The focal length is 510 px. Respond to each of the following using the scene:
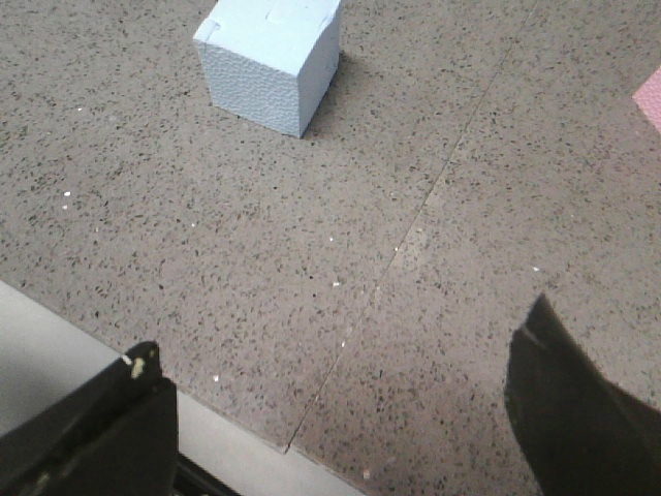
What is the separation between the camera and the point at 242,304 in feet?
0.904

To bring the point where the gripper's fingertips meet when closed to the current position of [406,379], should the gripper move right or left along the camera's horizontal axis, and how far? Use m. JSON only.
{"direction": "right", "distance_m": 0.038}

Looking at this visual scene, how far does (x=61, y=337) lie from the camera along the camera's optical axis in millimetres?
268

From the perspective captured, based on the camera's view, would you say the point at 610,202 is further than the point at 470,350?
Yes

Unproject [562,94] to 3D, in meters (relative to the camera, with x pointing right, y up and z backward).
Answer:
(0.154, 0.092, -0.335)

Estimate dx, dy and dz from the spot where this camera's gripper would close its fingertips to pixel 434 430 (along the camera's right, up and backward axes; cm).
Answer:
(5.0, -6.5, -13.9)

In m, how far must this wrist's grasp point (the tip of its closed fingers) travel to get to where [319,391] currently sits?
0.151

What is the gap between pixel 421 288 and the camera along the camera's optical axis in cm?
28.3

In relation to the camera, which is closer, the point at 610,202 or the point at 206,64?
the point at 206,64

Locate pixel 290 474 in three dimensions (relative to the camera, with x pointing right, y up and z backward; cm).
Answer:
(-1.8, -11.6, -24.9)

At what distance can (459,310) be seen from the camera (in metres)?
0.279

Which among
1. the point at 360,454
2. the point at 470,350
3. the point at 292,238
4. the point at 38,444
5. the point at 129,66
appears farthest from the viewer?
the point at 129,66

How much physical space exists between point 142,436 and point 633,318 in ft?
0.893

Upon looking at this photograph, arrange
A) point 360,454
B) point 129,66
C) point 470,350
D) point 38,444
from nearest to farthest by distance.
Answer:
1. point 38,444
2. point 360,454
3. point 470,350
4. point 129,66

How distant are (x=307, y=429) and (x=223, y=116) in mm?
191

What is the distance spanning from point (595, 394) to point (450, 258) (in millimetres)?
207

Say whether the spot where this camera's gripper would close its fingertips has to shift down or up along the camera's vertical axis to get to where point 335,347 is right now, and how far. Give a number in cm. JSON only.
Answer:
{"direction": "down", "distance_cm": 2.7}

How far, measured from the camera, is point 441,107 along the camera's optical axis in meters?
0.328

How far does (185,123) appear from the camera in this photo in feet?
1.038

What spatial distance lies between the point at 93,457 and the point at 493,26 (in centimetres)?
36.1

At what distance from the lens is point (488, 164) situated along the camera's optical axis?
0.314m

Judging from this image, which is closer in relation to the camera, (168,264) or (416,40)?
(168,264)

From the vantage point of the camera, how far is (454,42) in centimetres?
34.8

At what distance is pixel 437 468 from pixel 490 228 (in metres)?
0.133

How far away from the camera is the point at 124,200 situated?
296 mm

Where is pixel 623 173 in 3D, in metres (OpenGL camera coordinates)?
(0.182, 0.039, -0.315)

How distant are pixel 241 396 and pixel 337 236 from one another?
10.1 cm
